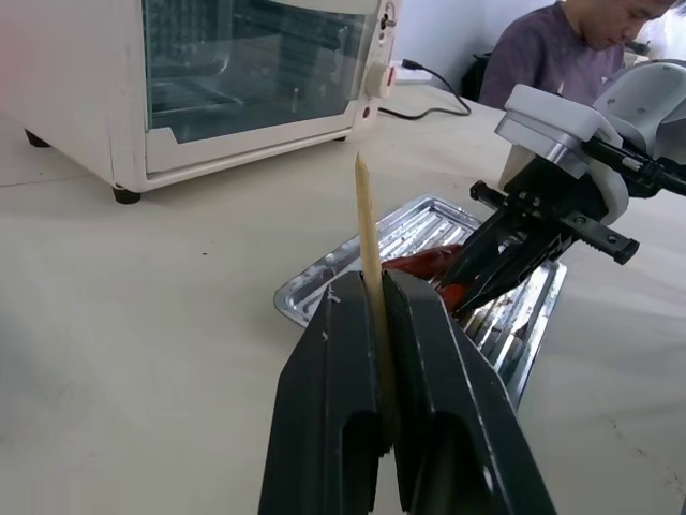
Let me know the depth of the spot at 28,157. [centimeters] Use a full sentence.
The depth of the spot at 28,157 is 33.3 cm.
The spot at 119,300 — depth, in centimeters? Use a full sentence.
In this image, the depth of the spot at 119,300 is roughly 22.7 cm.
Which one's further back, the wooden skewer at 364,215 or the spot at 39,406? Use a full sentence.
Of the wooden skewer at 364,215 and the spot at 39,406, the one with the larger depth is the spot at 39,406.
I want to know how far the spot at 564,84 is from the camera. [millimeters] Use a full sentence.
The spot at 564,84 appears at a camera distance of 1149 mm.
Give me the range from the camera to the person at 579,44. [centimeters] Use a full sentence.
The person at 579,44 sits 110.6 cm from the camera.
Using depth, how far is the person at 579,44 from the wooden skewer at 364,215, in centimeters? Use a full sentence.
The straight-line distance between the person at 579,44 and the wooden skewer at 364,215 is 129.5 cm.
